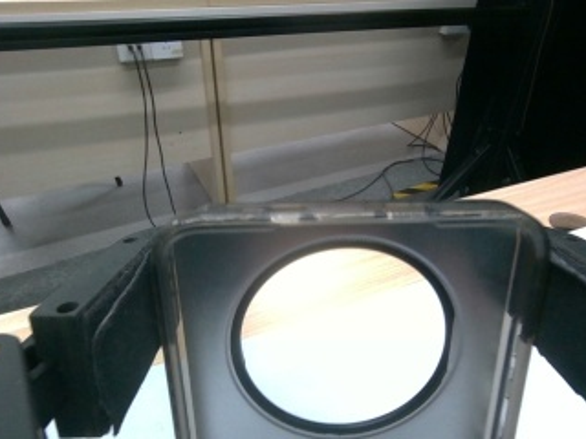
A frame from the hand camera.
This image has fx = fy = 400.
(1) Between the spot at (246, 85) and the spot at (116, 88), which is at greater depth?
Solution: The spot at (246, 85).
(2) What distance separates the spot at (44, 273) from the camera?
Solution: 1.36 m.
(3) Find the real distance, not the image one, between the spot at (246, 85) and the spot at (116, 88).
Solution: 0.41 m.
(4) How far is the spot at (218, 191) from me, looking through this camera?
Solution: 1.53 m.
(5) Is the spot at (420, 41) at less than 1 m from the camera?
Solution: No.
